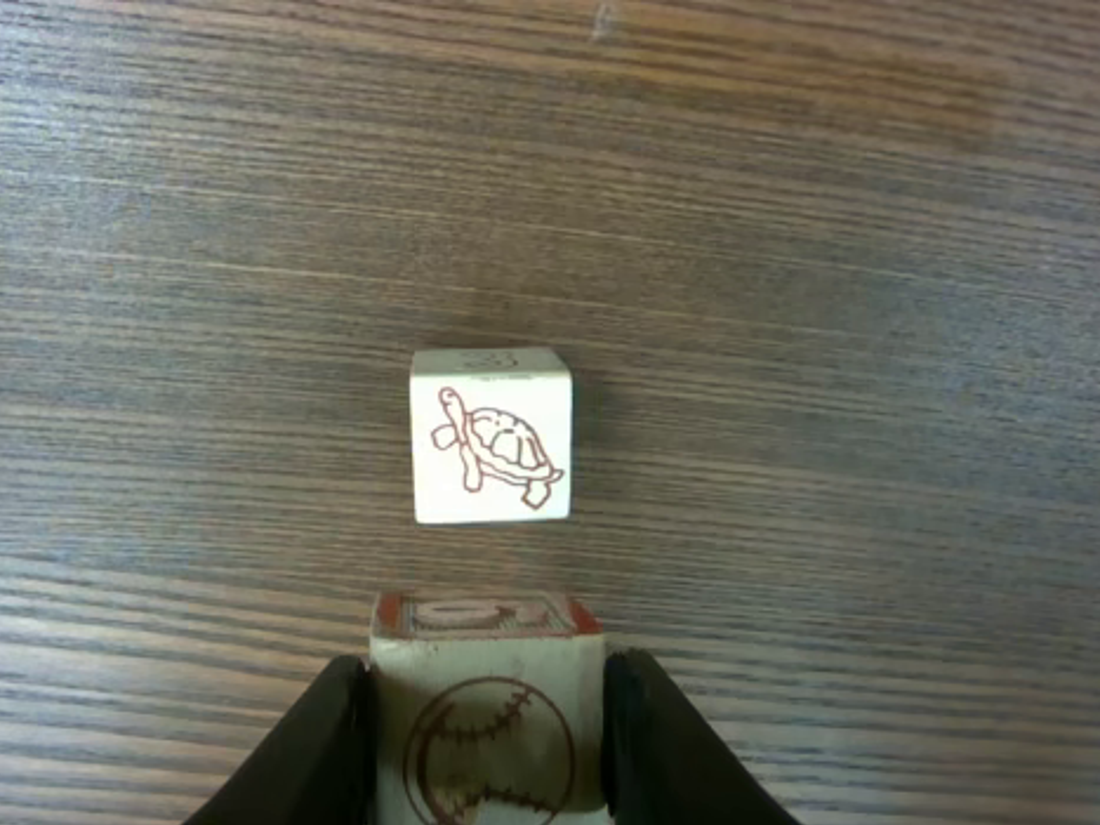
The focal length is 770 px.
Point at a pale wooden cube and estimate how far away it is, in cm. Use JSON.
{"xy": [486, 663], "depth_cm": 9.2}
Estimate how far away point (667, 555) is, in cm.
18.5
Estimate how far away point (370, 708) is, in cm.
9.2
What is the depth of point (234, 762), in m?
0.19
